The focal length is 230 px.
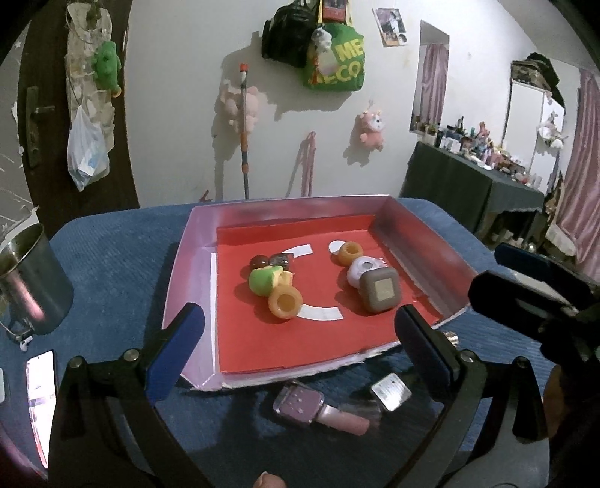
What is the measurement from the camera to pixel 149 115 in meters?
0.93

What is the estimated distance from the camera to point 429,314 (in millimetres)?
242

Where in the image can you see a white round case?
[361,268]

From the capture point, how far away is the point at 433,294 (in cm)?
26.8

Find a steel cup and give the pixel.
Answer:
[32, 285]

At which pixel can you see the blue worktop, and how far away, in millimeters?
(112, 262), 278 millimeters

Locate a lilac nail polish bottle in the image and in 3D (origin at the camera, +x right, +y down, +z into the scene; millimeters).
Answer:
[318, 411], at (17, 135, 145)

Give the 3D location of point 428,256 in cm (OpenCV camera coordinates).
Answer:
(18.5, 2.4, 29.1)

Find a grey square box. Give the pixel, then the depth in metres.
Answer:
(380, 292), 0.243 metres

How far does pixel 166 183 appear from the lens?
1.19 metres

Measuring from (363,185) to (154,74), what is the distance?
1469 mm

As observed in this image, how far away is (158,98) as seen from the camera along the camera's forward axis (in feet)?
2.94

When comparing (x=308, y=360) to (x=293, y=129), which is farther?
(x=293, y=129)

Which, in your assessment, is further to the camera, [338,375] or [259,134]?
[259,134]

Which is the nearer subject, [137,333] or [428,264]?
[137,333]

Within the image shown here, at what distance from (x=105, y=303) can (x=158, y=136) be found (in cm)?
115.4

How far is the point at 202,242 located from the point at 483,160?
1872 millimetres

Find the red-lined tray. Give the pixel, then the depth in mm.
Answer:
(285, 356), 201 mm

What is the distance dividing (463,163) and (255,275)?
134.4 cm

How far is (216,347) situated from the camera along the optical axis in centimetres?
20.1

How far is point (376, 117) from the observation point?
45.60 inches

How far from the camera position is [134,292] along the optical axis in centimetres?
24.2

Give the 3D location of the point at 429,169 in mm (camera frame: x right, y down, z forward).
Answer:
(859, -455, 1284)
